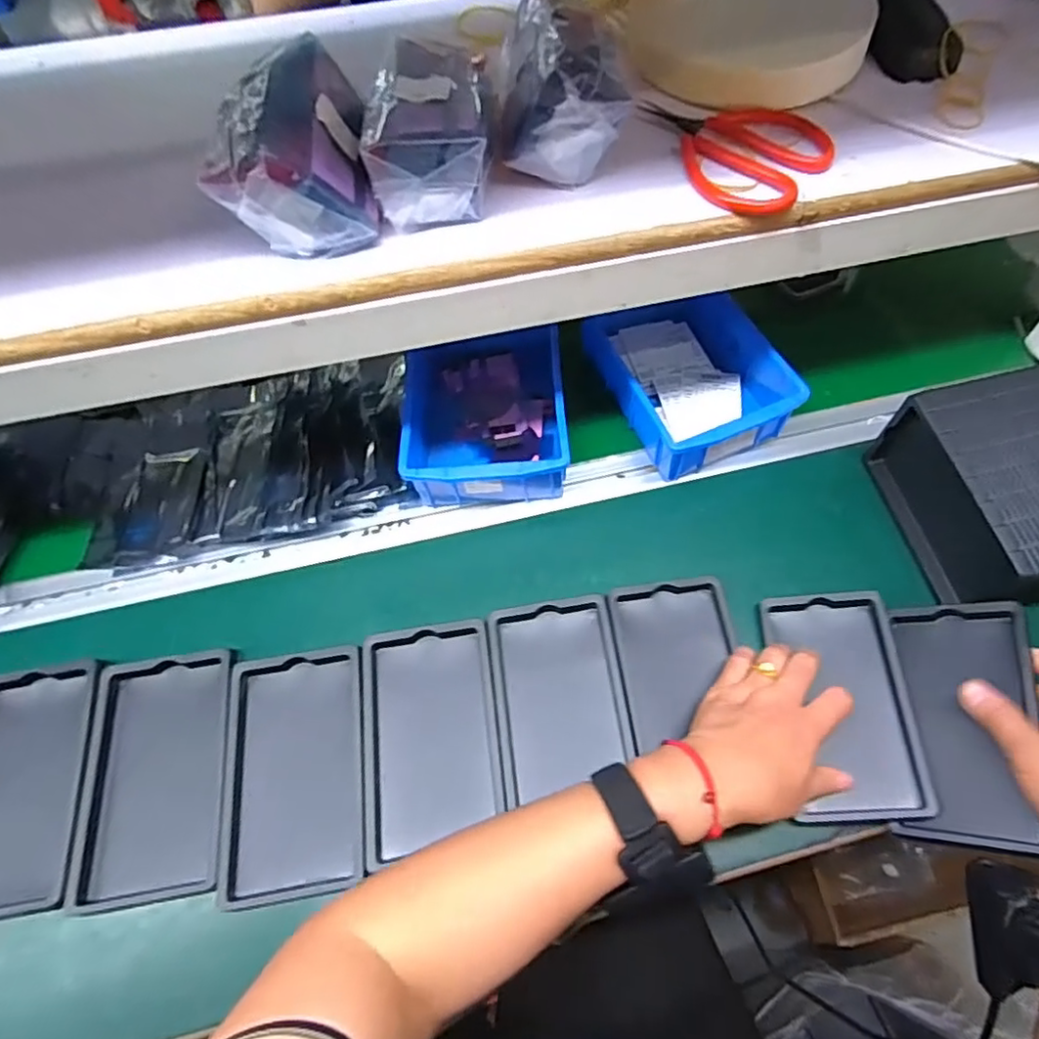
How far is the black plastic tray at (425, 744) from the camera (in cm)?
45.0
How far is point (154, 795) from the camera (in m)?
0.427
